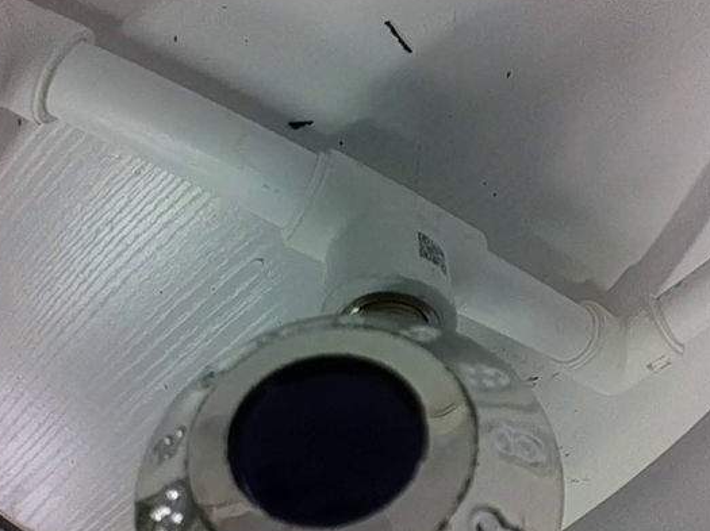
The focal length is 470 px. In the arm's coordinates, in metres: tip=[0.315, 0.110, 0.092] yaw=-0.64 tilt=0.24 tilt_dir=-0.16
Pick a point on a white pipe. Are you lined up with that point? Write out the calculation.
White pipe: pixel (103, 93)
Going straight down, the gripper lands at: (334, 314)
Offset right in the picture ≈ -0.069 m
Offset up in the picture ≈ 0.088 m
Picture right, in the arm's axes = (cos(yaw), sin(yaw)) = (cos(-0.64), sin(-0.64)) = (0.802, -0.597)
Picture up, in the arm's axes = (-sin(yaw), cos(yaw)) = (0.597, 0.802)
Move = offset right · picture right + offset up · picture up = -0.069 · (0.802, -0.597) + 0.088 · (0.597, 0.802) = (-0.003, 0.112) m
New position = tip + move = (0.315, 0.110) + (-0.003, 0.112) = (0.312, 0.222) m
Distance to move = √((-0.003)² + 0.112²) = 0.112 m
Lined up (within 0.02 m)? 0.112 ≥ 0.02, so no
